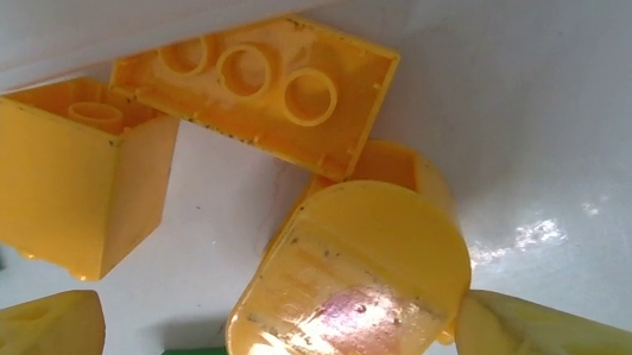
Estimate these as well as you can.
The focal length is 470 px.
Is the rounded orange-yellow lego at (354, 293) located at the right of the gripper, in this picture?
yes
